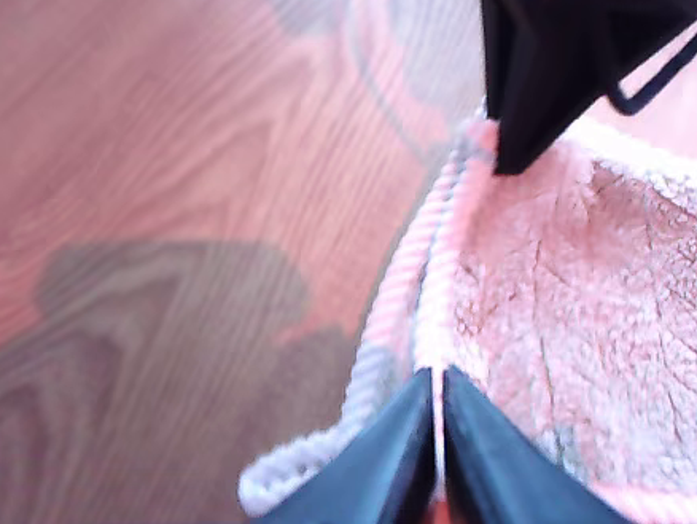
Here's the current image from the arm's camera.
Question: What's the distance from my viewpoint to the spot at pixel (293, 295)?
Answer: 272 millimetres

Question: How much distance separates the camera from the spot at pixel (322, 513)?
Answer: 85 millimetres

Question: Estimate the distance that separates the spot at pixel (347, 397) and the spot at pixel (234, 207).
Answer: 86 millimetres

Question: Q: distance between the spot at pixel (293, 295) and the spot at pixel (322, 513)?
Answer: 189 millimetres

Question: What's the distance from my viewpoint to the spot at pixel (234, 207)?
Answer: 283 millimetres

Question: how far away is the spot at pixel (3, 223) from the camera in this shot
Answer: 281 millimetres

